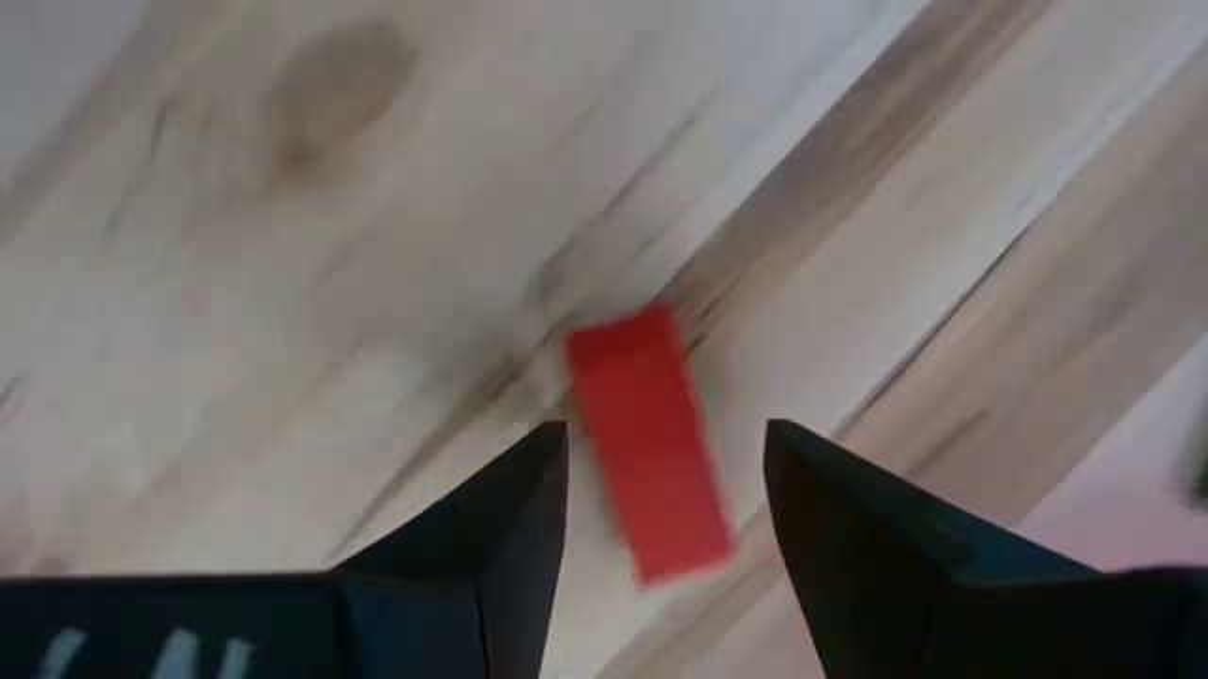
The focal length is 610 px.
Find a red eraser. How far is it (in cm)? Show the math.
Pixel: (631, 385)
Opposite edges: (614, 324), (688, 571)
Apparent span = sqrt((688 - 614)^2 + (571 - 324)^2) = 258 px
True span: about 5.0 cm
Distance = focal length * true span / apparent span = 610 * 5.0 / 258 = 11.8 cm
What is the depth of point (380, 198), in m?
0.109
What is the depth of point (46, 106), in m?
0.103
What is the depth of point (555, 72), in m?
0.110
